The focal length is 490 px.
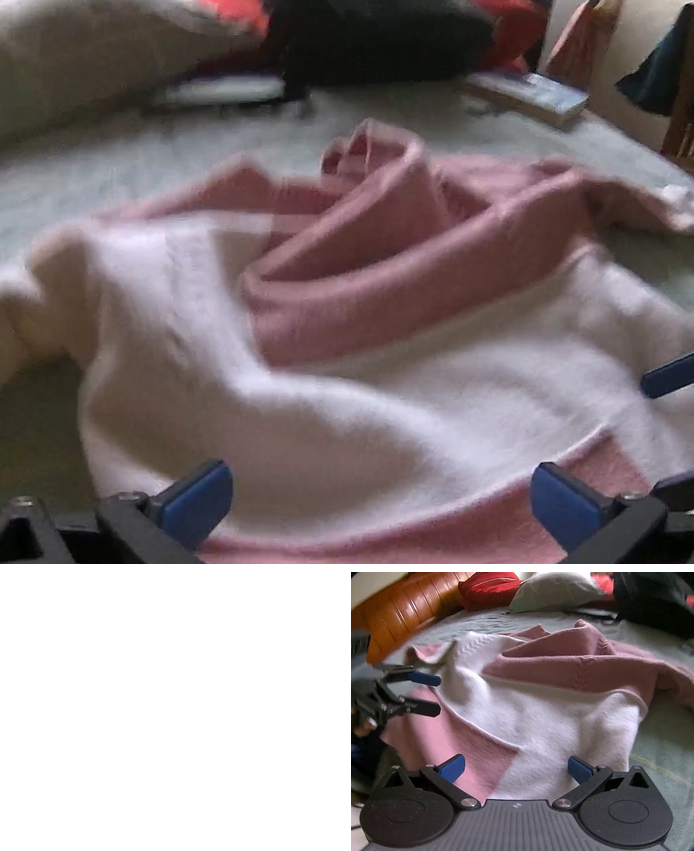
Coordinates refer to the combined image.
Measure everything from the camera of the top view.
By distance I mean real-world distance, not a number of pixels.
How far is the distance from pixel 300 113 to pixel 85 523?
21.55 inches

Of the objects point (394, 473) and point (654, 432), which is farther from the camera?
point (654, 432)

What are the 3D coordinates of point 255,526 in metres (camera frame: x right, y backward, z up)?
(-0.035, -0.163, -0.088)

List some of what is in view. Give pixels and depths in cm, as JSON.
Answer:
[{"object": "book", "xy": [540, 92], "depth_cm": 82.4}, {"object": "green bedspread", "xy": [23, 221], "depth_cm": 33.4}, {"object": "black bag", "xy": [375, 9], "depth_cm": 58.0}, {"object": "dark garment", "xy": [692, 69], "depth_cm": 104.8}, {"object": "grey pillow", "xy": [77, 42], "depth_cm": 50.4}]

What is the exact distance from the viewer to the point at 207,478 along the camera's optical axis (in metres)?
0.12

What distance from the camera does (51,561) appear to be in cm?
6.3

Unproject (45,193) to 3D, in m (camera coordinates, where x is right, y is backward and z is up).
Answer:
(-0.267, -0.375, 0.086)

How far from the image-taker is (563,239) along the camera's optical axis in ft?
1.09

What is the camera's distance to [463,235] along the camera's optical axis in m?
0.29

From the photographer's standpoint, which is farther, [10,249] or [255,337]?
[10,249]

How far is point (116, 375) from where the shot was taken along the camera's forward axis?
0.17 metres

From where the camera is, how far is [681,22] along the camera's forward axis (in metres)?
1.00

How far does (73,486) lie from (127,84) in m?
0.54

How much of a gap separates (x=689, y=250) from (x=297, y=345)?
445 mm

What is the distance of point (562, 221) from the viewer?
338 millimetres

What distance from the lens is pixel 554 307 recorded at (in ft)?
0.98

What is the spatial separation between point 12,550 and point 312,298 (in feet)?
0.63

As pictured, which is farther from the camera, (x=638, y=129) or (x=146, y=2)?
(x=638, y=129)
